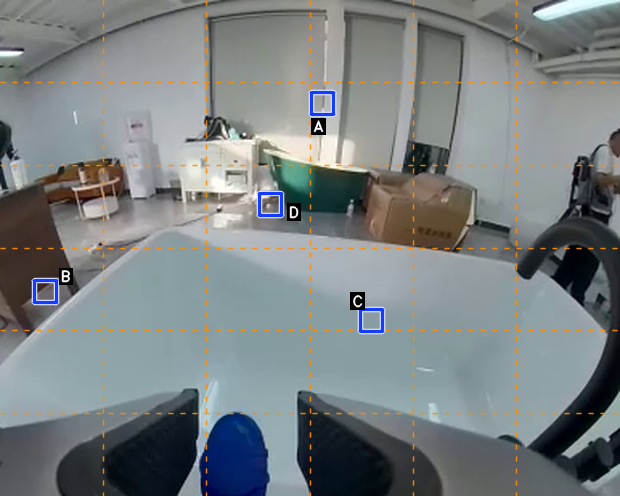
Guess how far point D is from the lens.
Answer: approximately 3.19 m
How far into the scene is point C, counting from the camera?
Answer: approximately 0.83 m
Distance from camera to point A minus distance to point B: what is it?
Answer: approximately 2.11 m
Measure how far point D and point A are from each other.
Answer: approximately 1.55 m
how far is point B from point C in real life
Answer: approximately 2.01 m
